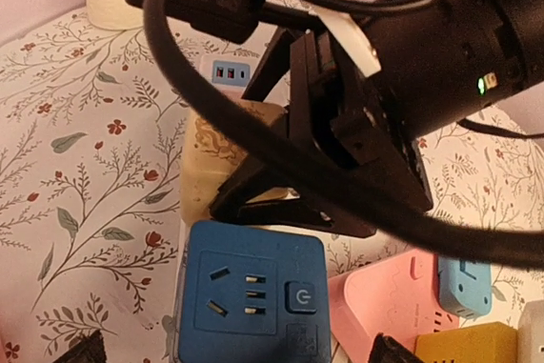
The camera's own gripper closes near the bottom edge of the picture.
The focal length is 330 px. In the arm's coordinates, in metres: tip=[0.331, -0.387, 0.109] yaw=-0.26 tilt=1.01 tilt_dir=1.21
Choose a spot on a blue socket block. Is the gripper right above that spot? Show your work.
Blue socket block: at (253, 311)
Spot straight below the gripper: (233, 360)
Offset right in the picture ≈ 0.007 m
Offset up in the picture ≈ 0.019 m
Picture right, in the arm's axes = (cos(yaw), sin(yaw)) = (cos(-0.26), sin(-0.26)) = (0.966, -0.257)
Picture up, in the arm's axes = (-sin(yaw), cos(yaw)) = (0.257, 0.966)
Move = offset right × picture right + offset up × picture up = 0.007 × (0.966, -0.257) + 0.019 × (0.257, 0.966) = (0.012, 0.017) m
Target = tip + move = (0.331, -0.387) + (0.012, 0.017) = (0.343, -0.370) m
Length of the move = √(0.012² + 0.017²) = 0.021 m
Lined up (within 0.02 m)? 0.021 ≥ 0.02, so no
